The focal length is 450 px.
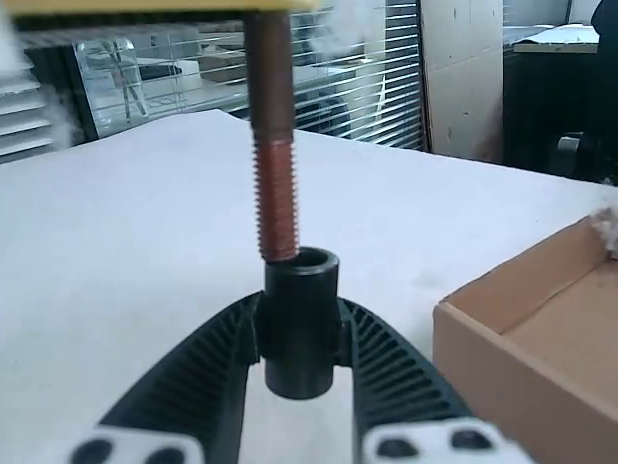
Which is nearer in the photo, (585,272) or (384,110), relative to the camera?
(585,272)

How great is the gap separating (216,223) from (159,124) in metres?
0.39

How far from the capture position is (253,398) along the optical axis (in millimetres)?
196

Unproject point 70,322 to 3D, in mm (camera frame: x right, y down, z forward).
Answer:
(-132, 50, 254)

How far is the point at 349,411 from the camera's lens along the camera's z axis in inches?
7.35

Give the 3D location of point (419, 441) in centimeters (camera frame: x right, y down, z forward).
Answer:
(1.9, 3.5, 7.6)

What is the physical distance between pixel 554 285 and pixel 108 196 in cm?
37.9

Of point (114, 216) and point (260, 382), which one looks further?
point (114, 216)

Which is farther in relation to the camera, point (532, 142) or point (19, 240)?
point (532, 142)

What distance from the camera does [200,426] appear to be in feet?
0.27

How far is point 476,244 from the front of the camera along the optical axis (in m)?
0.28

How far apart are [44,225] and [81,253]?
0.08m

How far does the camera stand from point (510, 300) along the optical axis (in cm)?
19.2

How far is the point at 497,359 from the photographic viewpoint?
0.475 feet

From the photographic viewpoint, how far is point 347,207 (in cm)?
35.1

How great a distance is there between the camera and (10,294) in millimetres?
285

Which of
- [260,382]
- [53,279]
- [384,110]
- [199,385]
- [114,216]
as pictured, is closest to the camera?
[199,385]

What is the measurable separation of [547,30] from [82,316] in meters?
1.37

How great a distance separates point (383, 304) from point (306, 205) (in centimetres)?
14.3

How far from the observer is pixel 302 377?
12.0 centimetres

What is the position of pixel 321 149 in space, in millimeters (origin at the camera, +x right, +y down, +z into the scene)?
(14, -89, 485)

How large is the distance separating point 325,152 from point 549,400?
14.55 inches

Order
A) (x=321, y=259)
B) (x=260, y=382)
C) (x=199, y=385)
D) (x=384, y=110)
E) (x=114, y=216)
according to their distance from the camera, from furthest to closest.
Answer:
(x=384, y=110), (x=114, y=216), (x=260, y=382), (x=321, y=259), (x=199, y=385)
